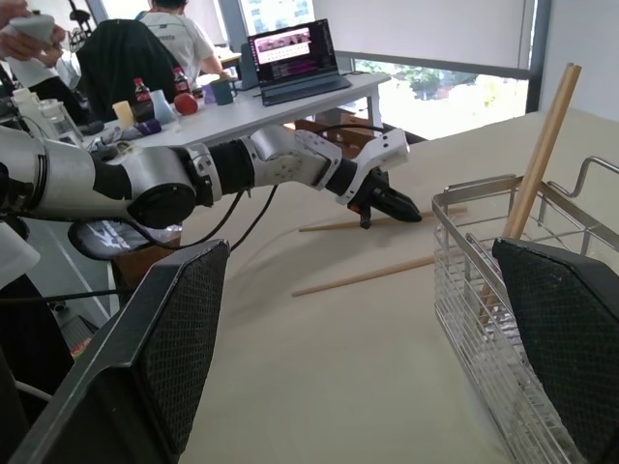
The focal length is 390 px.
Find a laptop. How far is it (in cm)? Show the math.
Location: (295, 63)
Opposite edges: (256, 71), (334, 53)
Size in pixels = sqrt((334 - 256)^2 + (71 - 53)^2) = 80 px
Physical size ≈ 29.9 cm
Depth = focal length * physical size / size in pixels = 390 * 29.9 / 80 = 145.8 cm
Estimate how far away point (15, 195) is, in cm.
30.0
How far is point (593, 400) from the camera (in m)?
0.067
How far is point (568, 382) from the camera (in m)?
0.072
